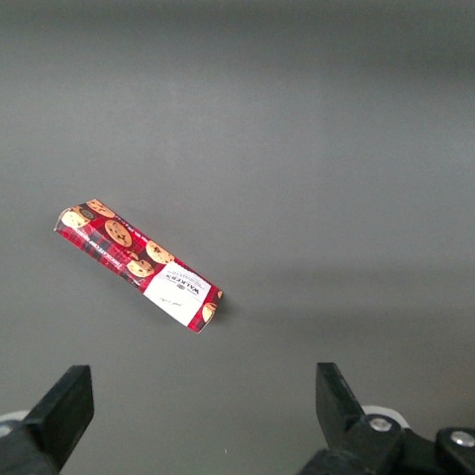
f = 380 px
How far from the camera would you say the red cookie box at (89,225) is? 0.488 m
